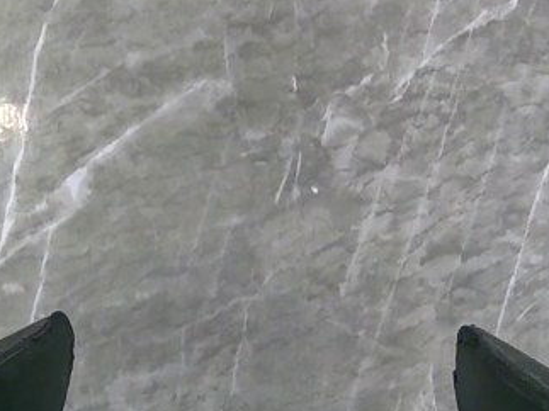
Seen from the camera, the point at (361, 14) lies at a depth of 36.3 centimeters.
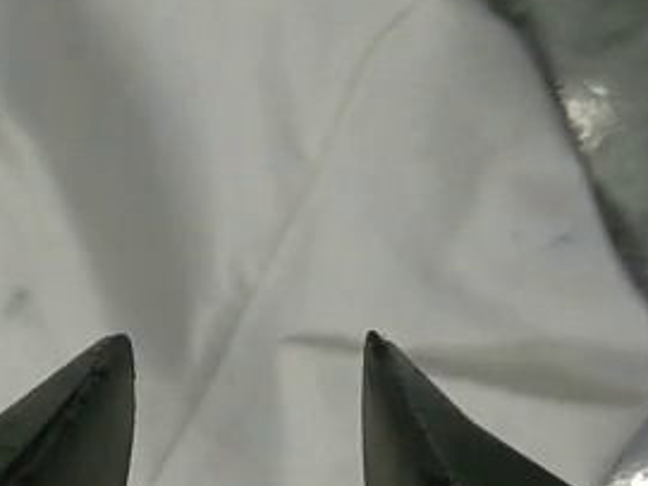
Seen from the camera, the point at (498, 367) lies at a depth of 22.3 centimeters.
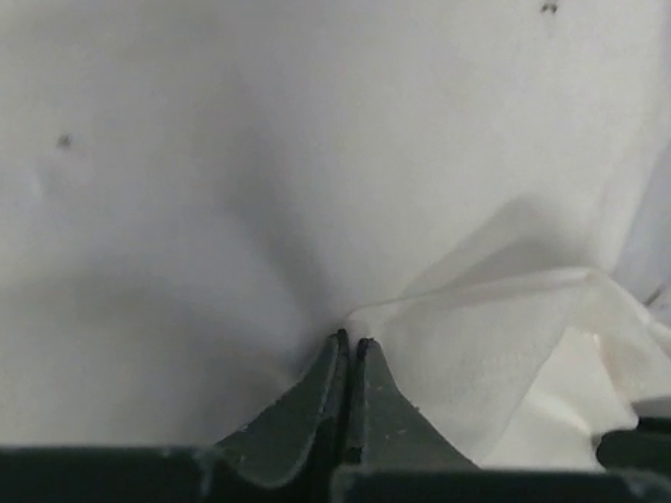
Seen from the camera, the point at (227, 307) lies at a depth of 13.7 centimeters.
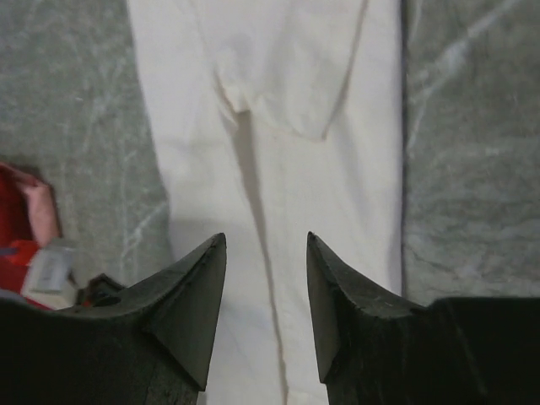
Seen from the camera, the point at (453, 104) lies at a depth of 20.2 centimeters.
